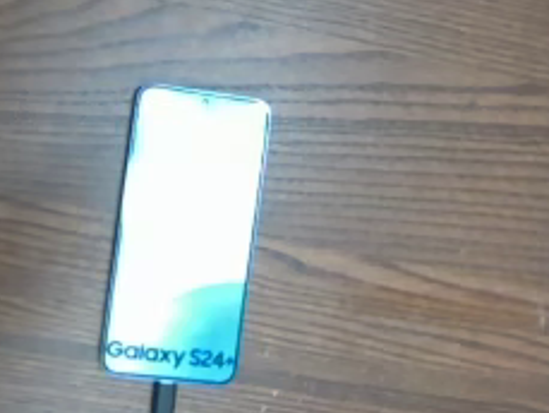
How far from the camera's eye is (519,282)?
0.499 m

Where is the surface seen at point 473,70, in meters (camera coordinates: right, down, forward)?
(0.116, -0.082, 0.482)

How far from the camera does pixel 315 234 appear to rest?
0.457 meters

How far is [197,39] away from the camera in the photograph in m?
0.429

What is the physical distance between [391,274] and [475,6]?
0.168 metres

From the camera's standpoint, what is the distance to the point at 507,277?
496 millimetres

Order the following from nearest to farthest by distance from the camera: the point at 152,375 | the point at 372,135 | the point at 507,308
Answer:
the point at 152,375
the point at 372,135
the point at 507,308

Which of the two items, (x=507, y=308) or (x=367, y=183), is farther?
(x=507, y=308)

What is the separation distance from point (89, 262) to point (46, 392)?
7.3 centimetres

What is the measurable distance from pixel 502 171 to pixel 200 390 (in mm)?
220

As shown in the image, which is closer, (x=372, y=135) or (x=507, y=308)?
(x=372, y=135)

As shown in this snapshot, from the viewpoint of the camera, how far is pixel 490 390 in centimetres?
49.7

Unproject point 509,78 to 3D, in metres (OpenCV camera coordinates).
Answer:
(0.139, -0.078, 0.489)

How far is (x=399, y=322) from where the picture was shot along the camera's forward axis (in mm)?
476

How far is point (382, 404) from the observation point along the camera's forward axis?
18.74 inches

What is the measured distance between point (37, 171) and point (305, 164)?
0.151 m

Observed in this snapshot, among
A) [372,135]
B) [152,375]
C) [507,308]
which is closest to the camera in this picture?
[152,375]

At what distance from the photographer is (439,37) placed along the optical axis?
0.474 m

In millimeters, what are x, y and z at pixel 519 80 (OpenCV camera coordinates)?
(145, -77, 491)

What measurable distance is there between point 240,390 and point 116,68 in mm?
192

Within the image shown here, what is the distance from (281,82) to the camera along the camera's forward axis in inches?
17.55

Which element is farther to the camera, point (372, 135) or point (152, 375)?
point (372, 135)
